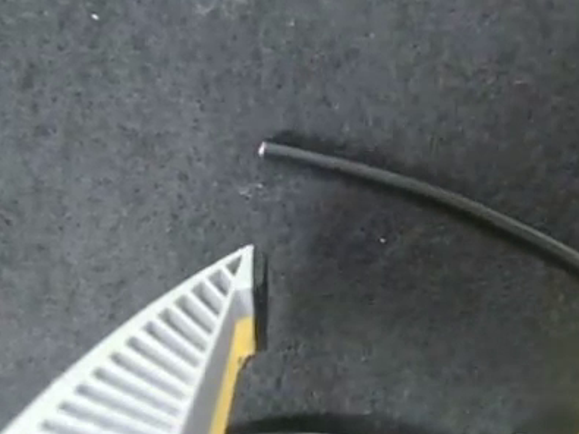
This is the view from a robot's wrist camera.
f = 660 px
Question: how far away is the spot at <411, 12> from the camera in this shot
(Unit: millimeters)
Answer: 128

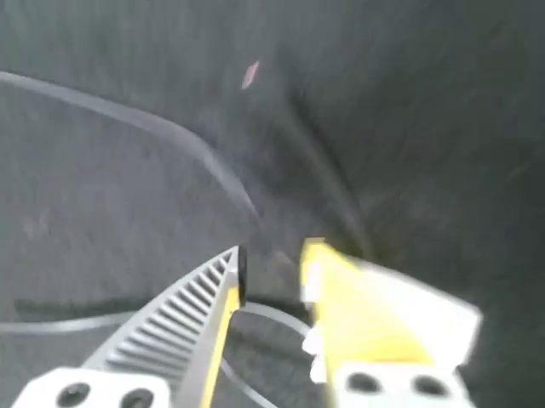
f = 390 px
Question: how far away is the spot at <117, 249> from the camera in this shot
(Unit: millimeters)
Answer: 153

